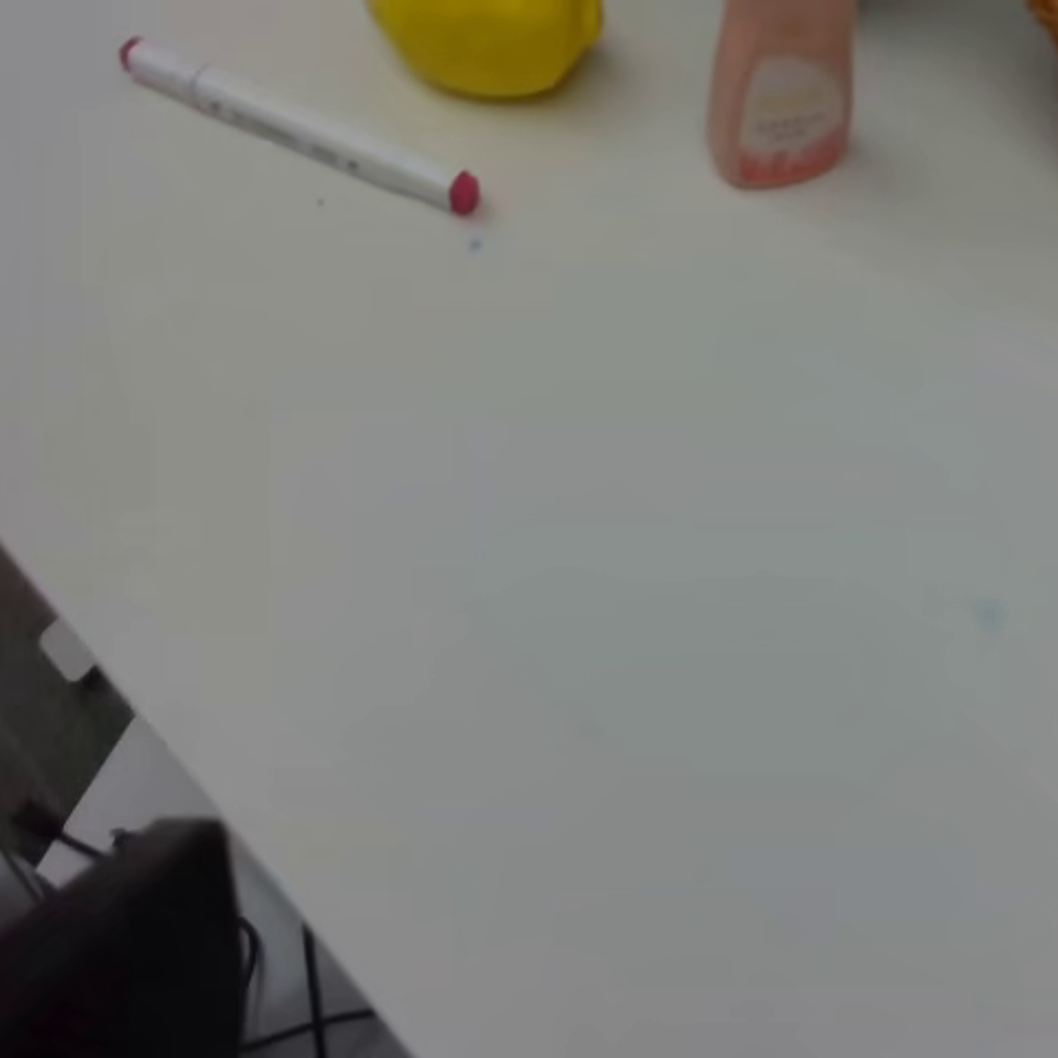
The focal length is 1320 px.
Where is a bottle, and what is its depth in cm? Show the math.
Pixel: (779, 100)
Edges: (713, 91), (852, 95)
Apparent span = sqrt((852 - 713)^2 + (95 - 91)^2) = 139 px
True span: about 5.3 cm
Distance = focal length * true span / apparent span = 1320 * 5.3 / 139 = 50.3 cm
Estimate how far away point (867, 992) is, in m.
0.355
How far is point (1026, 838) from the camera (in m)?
0.380
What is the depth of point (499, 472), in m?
0.436
